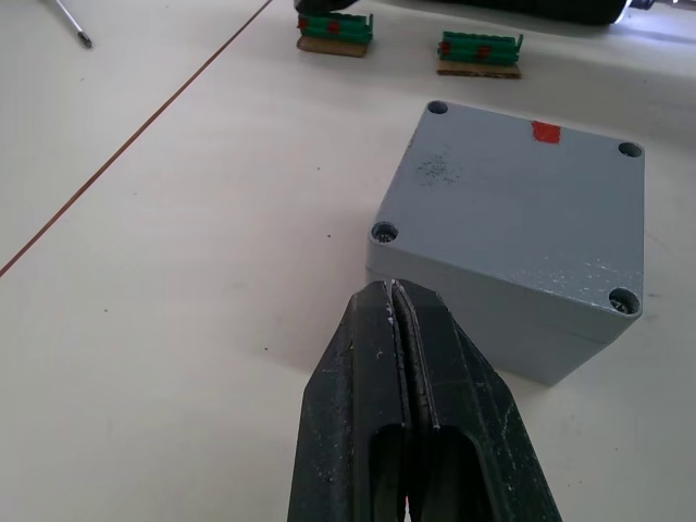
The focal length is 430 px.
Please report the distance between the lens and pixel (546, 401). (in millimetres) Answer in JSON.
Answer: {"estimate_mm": 148}
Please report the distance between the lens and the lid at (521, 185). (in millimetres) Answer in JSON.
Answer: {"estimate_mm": 129}
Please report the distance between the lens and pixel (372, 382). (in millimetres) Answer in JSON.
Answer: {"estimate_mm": 63}
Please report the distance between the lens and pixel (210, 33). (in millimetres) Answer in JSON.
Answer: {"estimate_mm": 289}
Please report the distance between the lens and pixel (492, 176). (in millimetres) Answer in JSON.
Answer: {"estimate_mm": 131}
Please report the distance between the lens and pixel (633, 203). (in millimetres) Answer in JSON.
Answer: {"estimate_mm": 126}
